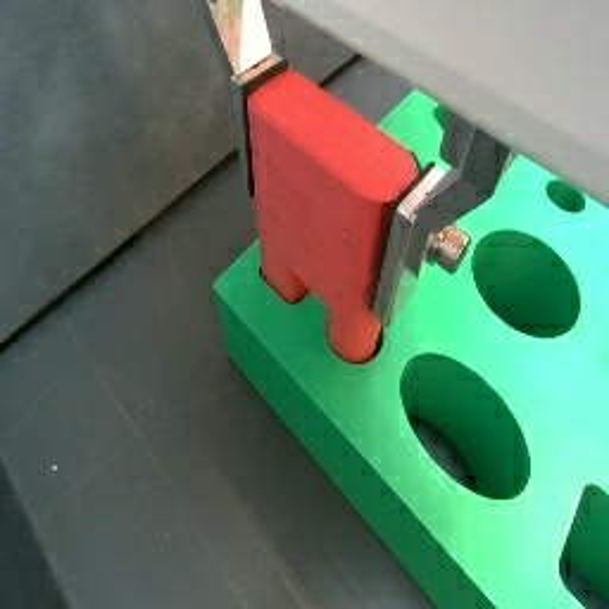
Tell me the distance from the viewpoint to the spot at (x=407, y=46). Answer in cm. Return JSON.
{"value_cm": 7.1}

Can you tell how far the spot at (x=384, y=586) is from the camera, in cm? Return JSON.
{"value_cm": 16.6}

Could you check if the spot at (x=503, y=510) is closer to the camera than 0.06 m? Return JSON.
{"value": false}

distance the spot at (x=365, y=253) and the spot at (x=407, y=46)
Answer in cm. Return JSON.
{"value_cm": 5.9}

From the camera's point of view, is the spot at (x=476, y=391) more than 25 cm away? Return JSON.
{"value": false}

